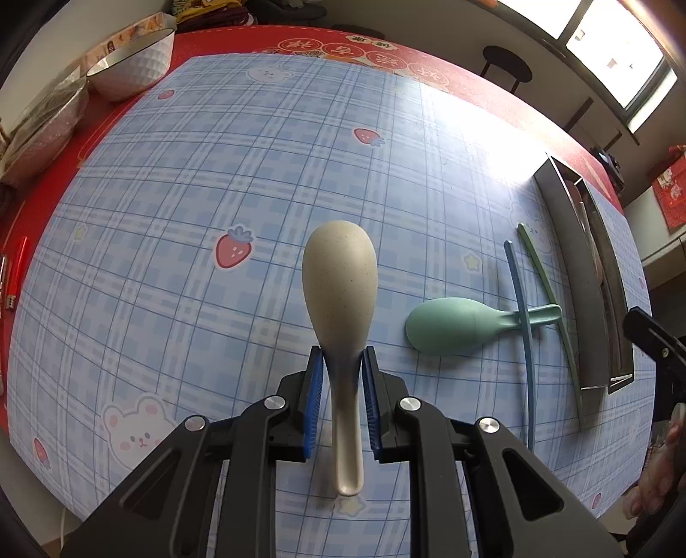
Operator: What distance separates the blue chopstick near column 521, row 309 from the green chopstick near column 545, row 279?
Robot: ~0.058 m
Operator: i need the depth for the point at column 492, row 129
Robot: ~0.274 m
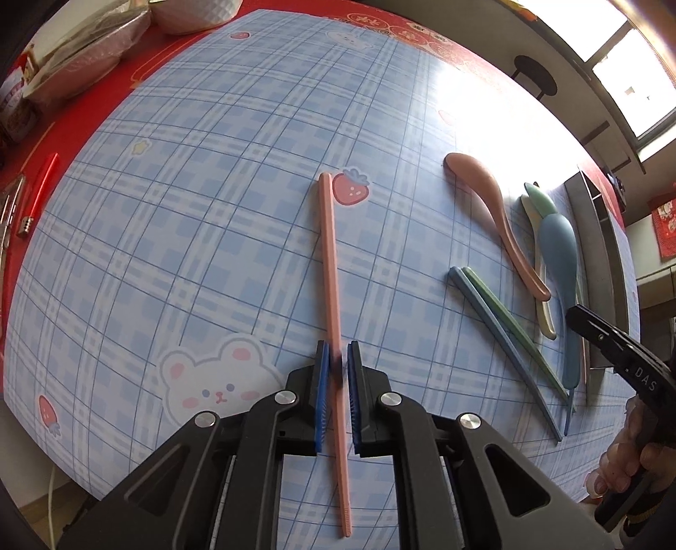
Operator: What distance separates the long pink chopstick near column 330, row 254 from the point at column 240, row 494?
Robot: ~0.119 m
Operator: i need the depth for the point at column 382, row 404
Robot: ~0.072 m
